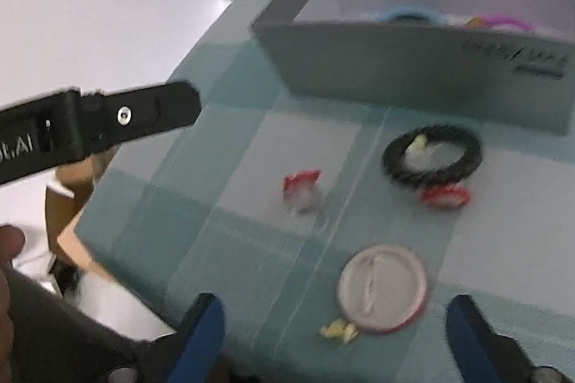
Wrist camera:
Of the grey box located at 321,33 and the round badge located at 382,287, the more compact one in real life is the round badge.
the location of the round badge located at 382,287 relative to the grey box located at 321,33, in camera left/right, up/down, forward/back: 1.1 inches right, 5.1 inches down and 0.8 inches back
